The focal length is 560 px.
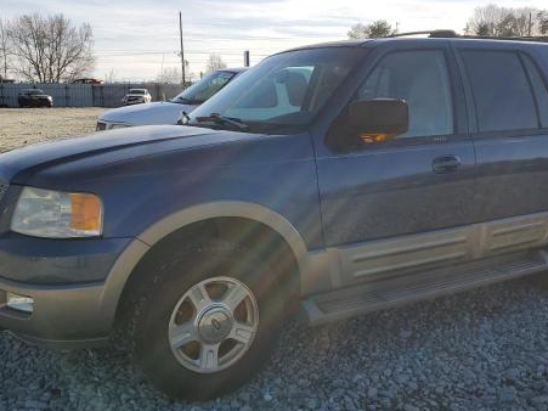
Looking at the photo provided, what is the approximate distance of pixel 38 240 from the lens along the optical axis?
8.66 feet

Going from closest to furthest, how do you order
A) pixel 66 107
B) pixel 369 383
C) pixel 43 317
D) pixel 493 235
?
pixel 43 317 → pixel 369 383 → pixel 493 235 → pixel 66 107

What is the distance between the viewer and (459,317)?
402 cm

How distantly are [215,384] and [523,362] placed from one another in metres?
1.90

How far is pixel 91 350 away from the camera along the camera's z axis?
352 centimetres

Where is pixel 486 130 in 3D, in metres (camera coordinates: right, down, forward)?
(1.44, -0.51, 3.73)

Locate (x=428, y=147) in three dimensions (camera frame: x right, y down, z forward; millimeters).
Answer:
(965, -361, 3457)

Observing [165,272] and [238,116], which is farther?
[238,116]

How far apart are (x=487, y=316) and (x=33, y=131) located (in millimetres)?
20549

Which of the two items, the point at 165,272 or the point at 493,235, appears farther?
the point at 493,235

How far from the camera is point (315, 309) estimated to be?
10.1 ft

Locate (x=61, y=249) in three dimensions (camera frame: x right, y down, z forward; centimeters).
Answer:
(-97, 20, 258)

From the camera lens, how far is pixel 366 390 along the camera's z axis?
3.07m

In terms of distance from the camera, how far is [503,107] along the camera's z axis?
3.86 meters

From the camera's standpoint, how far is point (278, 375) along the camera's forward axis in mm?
3281

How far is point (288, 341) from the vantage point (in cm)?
371

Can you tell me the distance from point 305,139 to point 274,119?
351 millimetres

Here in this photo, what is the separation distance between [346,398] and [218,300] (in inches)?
34.7

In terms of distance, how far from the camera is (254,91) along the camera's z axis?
3.87 m

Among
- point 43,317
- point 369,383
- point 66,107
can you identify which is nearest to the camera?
point 43,317

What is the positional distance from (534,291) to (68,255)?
3689 mm

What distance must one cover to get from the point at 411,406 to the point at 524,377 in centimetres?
80

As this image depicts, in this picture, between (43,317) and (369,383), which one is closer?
(43,317)
